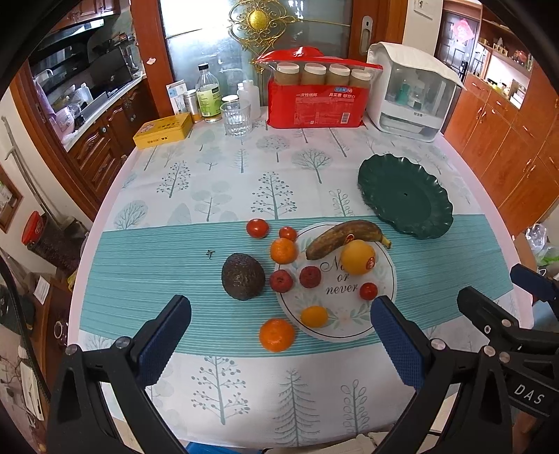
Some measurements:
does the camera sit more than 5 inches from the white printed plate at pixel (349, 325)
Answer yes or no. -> yes
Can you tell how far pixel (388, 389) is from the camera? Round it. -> 9 inches
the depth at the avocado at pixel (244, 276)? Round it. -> 11 inches
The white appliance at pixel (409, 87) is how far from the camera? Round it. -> 17 inches
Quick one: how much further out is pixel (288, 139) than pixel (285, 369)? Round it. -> 11 inches
